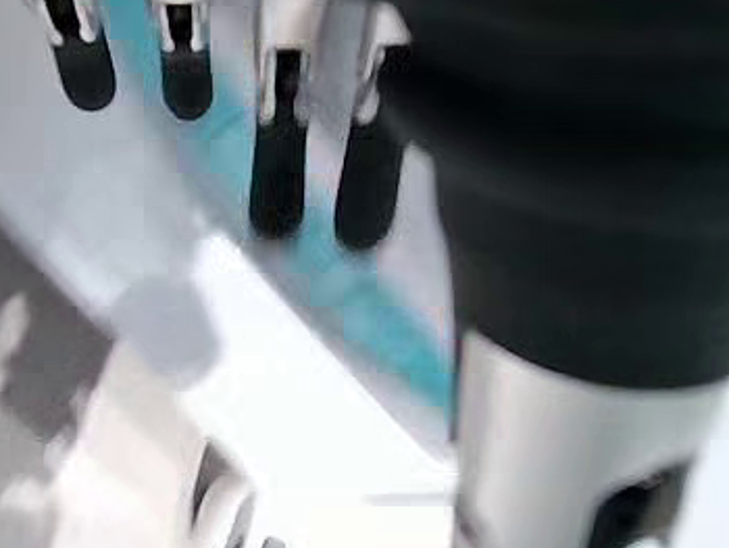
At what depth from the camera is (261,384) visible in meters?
0.378

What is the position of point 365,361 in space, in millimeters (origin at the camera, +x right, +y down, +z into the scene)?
(0, 45, 336)

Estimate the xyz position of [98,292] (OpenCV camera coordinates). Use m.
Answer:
(-0.170, 0.011, 0.388)

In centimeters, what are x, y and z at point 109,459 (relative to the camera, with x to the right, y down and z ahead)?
(-24.4, 17.8, 57.2)

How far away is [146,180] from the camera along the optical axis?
0.323 meters

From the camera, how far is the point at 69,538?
20.83 inches

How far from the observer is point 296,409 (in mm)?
378

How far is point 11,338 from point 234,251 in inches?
13.21

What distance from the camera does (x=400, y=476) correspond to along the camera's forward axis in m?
0.376

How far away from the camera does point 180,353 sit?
38.9cm

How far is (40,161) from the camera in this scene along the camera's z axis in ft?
1.135

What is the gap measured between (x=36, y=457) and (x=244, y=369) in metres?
0.291

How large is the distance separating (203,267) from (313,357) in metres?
0.078

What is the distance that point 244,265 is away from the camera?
12.95 inches

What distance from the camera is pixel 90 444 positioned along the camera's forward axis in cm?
56.3

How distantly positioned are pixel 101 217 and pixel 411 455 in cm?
22.2
